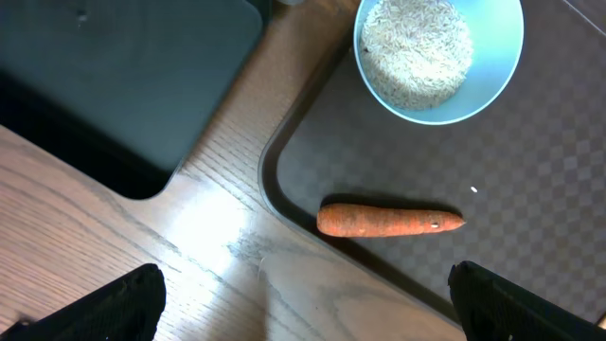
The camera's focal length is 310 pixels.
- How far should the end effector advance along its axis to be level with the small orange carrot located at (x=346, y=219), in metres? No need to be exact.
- 0.14 metres.
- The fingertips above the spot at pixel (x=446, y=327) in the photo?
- Yes.
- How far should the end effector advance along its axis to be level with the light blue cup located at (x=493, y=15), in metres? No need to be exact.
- 0.18 metres.
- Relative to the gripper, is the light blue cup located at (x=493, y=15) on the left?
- No.
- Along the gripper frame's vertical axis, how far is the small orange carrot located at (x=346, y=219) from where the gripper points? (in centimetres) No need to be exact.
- Down: 7 centimetres.
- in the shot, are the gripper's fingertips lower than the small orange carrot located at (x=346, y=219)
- Yes.
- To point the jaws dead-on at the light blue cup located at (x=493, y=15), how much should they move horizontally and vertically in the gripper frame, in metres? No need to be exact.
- Right: 0.14 metres, up: 0.08 metres.
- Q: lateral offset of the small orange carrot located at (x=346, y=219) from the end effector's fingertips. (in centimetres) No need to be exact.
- Right: 3 centimetres.
